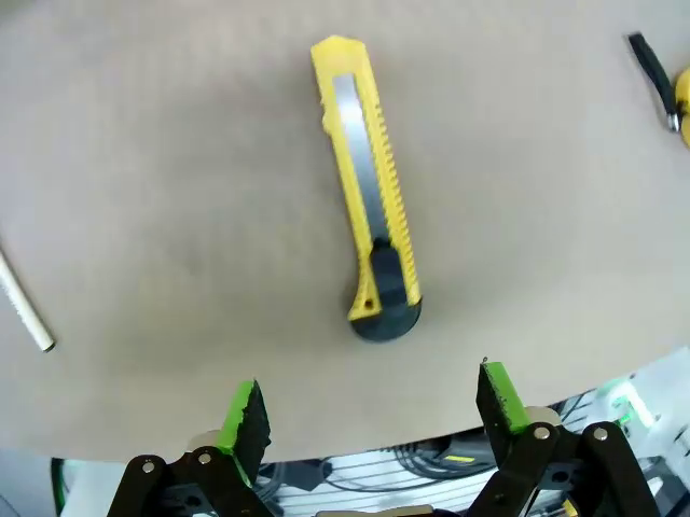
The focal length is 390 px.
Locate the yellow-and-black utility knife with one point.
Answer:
[372, 215]

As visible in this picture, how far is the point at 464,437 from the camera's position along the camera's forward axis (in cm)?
40.9

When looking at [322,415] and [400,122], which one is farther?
[322,415]

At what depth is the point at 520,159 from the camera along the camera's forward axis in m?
0.172

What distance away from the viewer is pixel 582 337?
22.1 centimetres

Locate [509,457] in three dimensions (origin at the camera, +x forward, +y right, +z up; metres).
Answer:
(0.082, 0.041, -0.048)

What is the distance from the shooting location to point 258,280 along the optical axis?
0.193 meters

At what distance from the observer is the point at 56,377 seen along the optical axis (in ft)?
0.718

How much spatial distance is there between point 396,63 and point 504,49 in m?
0.052

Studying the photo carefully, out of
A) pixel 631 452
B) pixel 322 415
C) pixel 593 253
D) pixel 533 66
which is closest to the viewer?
pixel 631 452

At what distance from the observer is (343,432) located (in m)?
0.243

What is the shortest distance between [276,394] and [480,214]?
15.5 cm

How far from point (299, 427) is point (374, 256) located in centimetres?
13.4

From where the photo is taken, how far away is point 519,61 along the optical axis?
15.2cm

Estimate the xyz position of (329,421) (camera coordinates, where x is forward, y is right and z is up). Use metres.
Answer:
(0.237, -0.009, -0.103)

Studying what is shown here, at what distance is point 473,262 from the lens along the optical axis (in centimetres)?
19.4

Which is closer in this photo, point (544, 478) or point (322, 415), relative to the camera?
point (544, 478)

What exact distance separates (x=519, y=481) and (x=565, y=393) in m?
0.216
